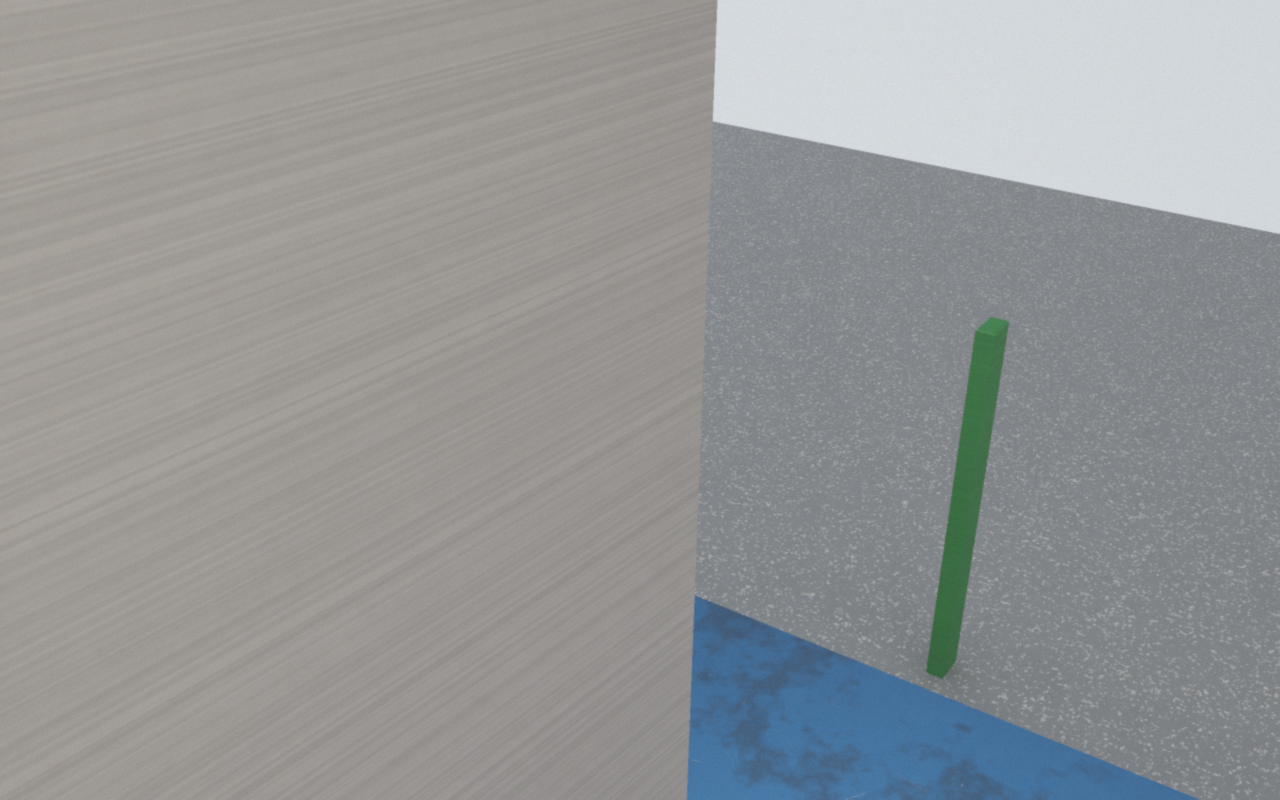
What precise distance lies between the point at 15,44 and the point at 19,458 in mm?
62

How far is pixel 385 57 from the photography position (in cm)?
23.3

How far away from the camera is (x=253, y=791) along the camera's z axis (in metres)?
0.265

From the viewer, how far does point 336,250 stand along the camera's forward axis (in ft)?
0.781

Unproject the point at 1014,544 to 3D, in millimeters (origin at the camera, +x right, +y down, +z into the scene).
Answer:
(760, 293, 2694)

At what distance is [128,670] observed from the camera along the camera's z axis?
0.759ft

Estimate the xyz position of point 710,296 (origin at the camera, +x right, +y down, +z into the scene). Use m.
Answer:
(0.201, -0.295, 3.778)

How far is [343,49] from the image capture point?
8.88 inches

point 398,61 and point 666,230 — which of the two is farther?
point 666,230

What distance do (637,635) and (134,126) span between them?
0.208m

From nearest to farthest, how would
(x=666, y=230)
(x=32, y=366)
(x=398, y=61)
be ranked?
1. (x=32, y=366)
2. (x=398, y=61)
3. (x=666, y=230)

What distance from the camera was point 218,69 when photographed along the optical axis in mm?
208

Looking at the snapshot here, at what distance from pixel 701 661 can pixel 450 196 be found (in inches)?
29.17

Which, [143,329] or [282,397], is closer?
[143,329]

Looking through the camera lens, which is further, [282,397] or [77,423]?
[282,397]

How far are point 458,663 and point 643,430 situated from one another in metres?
0.074

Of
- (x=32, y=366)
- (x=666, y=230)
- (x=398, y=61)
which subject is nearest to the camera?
(x=32, y=366)

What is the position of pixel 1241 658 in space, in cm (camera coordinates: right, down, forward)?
(108.0, 46.4, 238.3)

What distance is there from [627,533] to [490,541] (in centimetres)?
5.3

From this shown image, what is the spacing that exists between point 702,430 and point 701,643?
2.124m

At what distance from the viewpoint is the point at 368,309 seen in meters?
0.248

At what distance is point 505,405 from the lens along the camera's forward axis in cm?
28.8

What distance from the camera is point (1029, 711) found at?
7.389 ft
